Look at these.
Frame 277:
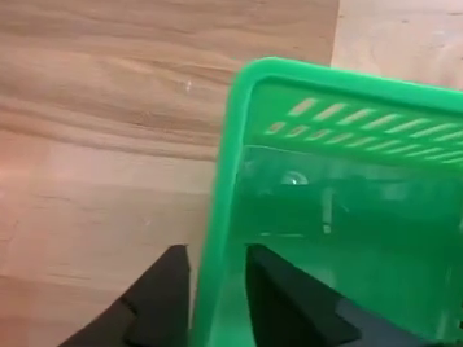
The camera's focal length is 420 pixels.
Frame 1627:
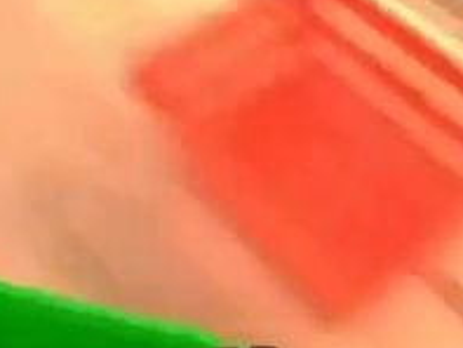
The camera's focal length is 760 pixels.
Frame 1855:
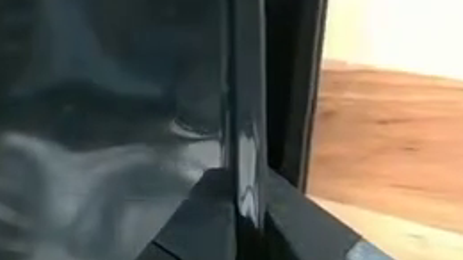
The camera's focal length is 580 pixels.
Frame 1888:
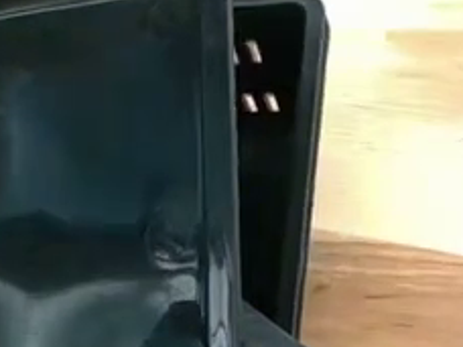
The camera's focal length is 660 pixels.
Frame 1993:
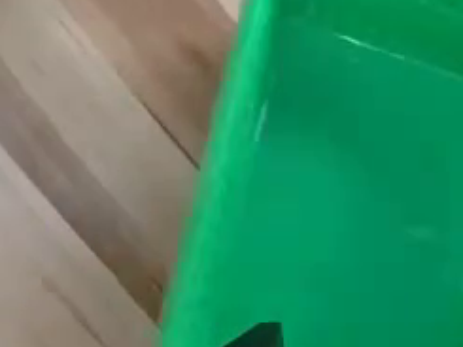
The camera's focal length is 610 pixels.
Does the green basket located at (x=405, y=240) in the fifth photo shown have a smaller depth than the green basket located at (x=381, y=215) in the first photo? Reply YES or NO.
NO

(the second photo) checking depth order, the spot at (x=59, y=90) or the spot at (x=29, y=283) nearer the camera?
the spot at (x=29, y=283)

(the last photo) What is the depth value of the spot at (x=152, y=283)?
around 22 cm

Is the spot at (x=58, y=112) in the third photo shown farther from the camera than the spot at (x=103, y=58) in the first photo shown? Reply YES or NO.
YES

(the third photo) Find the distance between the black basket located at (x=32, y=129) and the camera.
around 18 cm

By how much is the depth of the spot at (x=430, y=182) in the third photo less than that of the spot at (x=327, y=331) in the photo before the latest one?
3 cm

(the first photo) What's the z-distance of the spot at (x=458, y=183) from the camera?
around 16 cm

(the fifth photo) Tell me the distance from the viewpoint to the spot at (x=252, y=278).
around 22 cm

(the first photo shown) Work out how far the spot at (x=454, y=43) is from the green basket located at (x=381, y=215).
around 7 cm

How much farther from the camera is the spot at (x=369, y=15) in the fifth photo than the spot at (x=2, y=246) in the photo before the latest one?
4 cm

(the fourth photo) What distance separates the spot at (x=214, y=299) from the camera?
around 9 cm

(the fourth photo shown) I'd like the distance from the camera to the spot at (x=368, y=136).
around 21 cm

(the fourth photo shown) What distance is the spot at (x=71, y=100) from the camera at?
around 18 cm

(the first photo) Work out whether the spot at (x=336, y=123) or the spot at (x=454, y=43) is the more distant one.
the spot at (x=454, y=43)

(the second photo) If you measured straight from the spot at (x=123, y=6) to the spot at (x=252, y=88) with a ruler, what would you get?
around 11 cm

